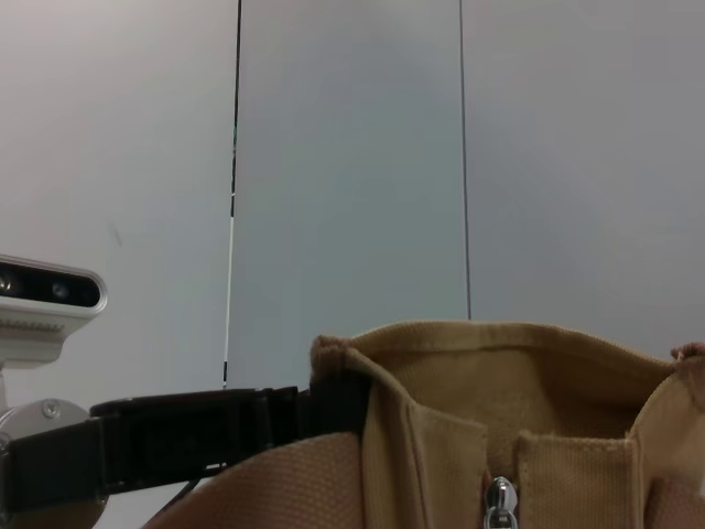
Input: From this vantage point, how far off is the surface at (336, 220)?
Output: 0.885m
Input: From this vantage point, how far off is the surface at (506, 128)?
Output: 0.737m
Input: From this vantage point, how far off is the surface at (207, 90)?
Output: 1.024m
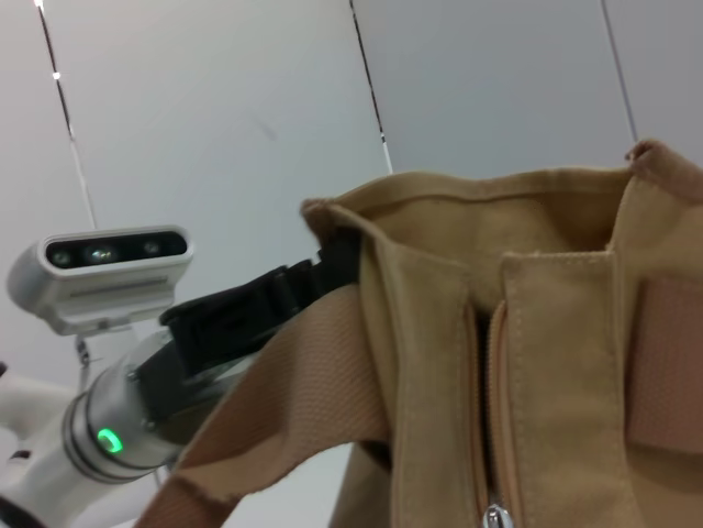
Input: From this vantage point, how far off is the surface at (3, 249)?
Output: 0.791m
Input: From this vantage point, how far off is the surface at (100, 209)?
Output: 0.843m
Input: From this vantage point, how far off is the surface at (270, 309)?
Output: 0.228m
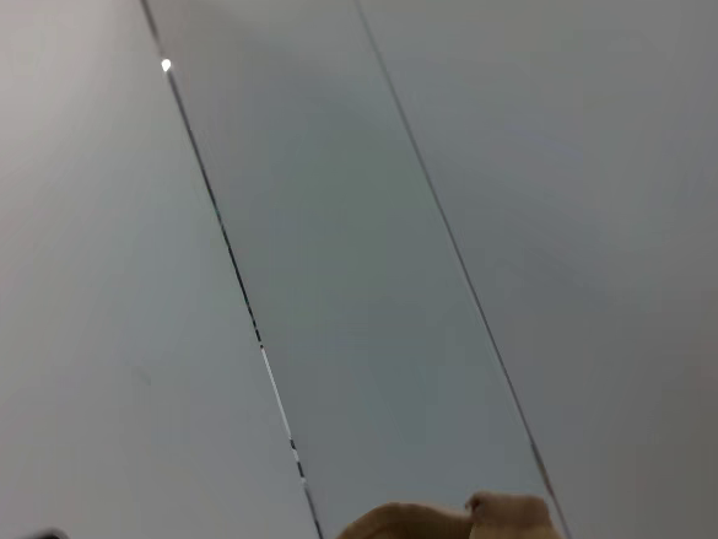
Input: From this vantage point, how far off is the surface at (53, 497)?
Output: 0.886m
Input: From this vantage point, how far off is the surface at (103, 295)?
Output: 0.994m
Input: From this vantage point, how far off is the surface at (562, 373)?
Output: 0.690m
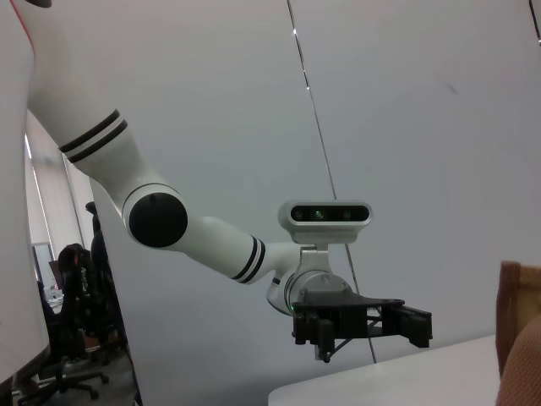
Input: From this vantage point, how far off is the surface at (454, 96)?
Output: 0.939m
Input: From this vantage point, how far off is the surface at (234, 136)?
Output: 0.928m
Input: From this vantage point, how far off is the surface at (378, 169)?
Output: 0.935m
